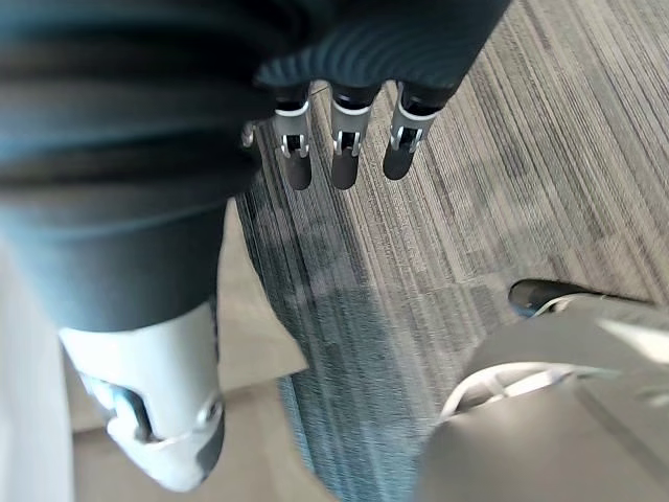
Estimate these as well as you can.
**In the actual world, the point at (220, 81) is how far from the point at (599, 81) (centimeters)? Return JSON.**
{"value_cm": 69.6}

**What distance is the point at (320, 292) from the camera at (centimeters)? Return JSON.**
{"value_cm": 64.8}

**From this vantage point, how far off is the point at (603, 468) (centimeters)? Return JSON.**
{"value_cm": 11.2}

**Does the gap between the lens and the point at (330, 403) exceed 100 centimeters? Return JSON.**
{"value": false}

